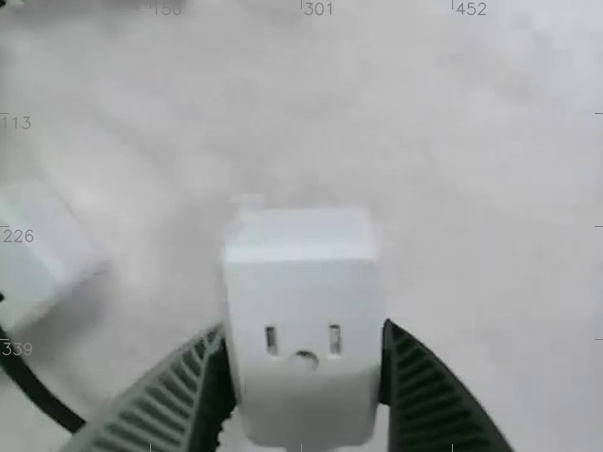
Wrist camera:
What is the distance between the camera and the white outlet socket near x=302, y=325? 4.0 inches.
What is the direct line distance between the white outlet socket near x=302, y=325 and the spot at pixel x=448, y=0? 2.6 inches.
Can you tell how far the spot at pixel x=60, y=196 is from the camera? 4.7 inches.
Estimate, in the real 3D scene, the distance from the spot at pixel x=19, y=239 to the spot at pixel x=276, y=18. 2.6 inches.
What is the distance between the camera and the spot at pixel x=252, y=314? 4.0 inches.
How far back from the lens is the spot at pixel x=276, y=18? 4.2 inches.
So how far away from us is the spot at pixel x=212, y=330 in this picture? 4.7 inches.
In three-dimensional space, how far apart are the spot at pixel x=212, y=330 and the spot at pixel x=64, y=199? 1.8 inches.
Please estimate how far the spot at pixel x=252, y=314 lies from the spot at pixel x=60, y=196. 2.1 inches.
